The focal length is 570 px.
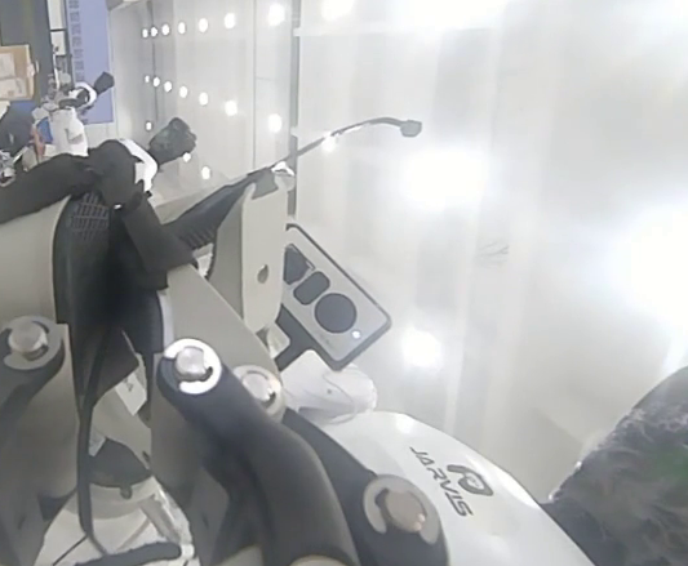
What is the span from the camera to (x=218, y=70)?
685.0 centimetres

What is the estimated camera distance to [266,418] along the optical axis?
8.9cm

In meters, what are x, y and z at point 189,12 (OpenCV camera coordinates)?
(-1.831, -3.343, 6.617)

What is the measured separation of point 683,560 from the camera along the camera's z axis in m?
0.657

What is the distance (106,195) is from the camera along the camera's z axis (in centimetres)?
11.9

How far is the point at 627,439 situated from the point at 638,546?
0.099 meters

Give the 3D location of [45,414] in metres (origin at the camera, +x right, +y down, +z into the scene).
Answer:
(-0.047, 0.022, 0.085)

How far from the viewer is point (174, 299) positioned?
0.364ft

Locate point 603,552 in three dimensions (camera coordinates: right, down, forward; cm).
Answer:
(20.6, 23.6, 67.6)

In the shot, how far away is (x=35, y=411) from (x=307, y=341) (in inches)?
7.81

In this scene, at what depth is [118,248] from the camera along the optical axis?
0.123m

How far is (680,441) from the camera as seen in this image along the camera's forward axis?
69.8 centimetres

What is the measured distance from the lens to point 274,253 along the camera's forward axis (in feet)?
0.575

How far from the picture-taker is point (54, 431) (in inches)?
3.44
